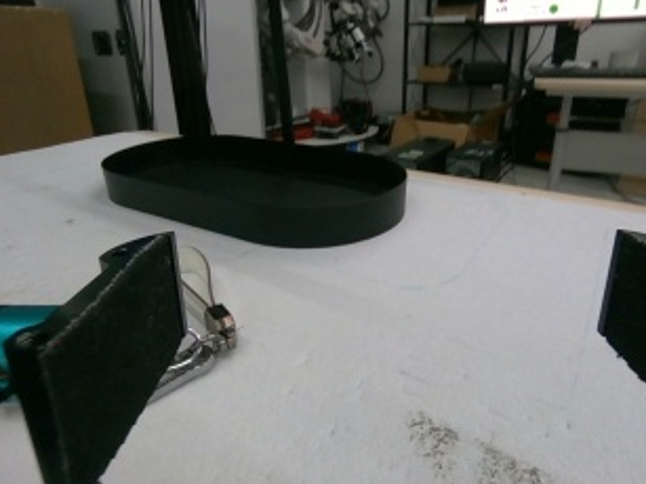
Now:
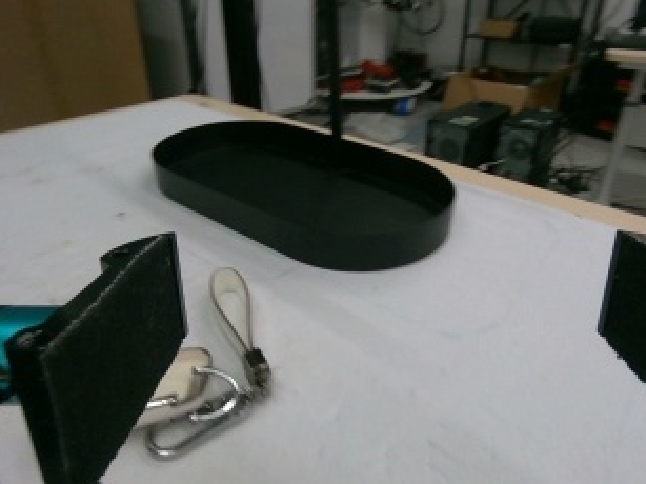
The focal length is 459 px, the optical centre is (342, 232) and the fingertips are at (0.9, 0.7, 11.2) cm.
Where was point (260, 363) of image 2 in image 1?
[224, 316]
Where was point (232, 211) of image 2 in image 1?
[190, 206]
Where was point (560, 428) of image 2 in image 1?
[527, 349]
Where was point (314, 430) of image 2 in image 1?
[284, 373]
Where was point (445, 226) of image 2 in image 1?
[400, 205]
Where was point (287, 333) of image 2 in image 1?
[250, 299]
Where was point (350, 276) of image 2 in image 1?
[310, 252]
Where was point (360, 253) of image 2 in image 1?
[321, 227]
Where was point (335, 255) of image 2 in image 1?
[296, 232]
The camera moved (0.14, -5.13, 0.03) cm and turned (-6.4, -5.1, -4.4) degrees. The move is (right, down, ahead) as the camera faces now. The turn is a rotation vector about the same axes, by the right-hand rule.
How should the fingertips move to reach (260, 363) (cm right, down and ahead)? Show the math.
Match in image 1: (224, 316)
Lens distortion: small
Without the rotation = (224, 316) rotated by (6.4, 5.1, 4.4) degrees = (264, 255)
Parallax in y = 255 - 363 = -108 px
Pixels from centre = 255 - 232 = 23 px
Depth = (focal length * move down - pixels from centre * move ahead) / parallax = (459 * (-5.13) - 23 * 0.03) / (-108) = (-2354.67 - 0.69) / (-108) = -2355.36 / (-108) = 21.8 cm
Right of the camera = (x - centre x) * depth / focal length = (260 - 342) * 21.8 / 459 = -3.9 cm
Down from the camera = (y - centre y) * depth / focal length = (363 - 232) * 21.8 / 459 = 6.2 cm
Offset = (right, down, depth) - fingertips = (-3.9, 6.2, 21.8) - (0.9, 0.7, 11.2) = (-4.8, 5.5, 10.6) cm
Between the fingers? no
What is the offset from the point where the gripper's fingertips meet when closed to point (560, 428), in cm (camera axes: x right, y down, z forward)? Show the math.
Match in image 1: (527, 349)
Lens distortion: small
Without the rotation = (527, 349) rotated by (6.4, 5.1, 4.4) degrees = (563, 315)
Parallax in y = 315 - 428 = -113 px
Pixels from centre = 315 - 232 = 83 px
Depth = (focal length * move down - pixels from centre * move ahead) / parallax = (459 * (-5.13) - 83 * 0.03) / (-113) = (-2354.67 - 2.49) / (-113) = -2357.16 / (-113) = 20.9 cm
Right of the camera = (x - centre x) * depth / focal length = (560 - 342) * 20.9 / 459 = 9.9 cm
Down from the camera = (y - centre y) * depth / focal length = (428 - 232) * 20.9 / 459 = 8.9 cm
Offset = (right, down, depth) - fingertips = (9.9, 8.9, 20.9) - (0.9, 0.7, 11.2) = (9.0, 8.2, 9.7) cm
Between the fingers? no
